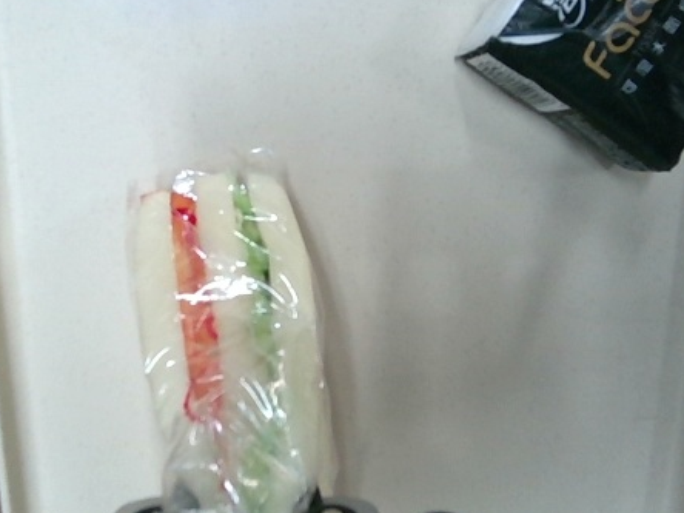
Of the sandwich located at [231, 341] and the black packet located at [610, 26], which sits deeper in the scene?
black packet

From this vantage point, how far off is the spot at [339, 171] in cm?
20.6

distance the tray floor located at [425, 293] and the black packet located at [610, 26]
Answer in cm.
10.1

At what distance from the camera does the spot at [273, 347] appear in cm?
14.6

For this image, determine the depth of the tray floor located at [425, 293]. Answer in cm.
21.7

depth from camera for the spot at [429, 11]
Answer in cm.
20.0

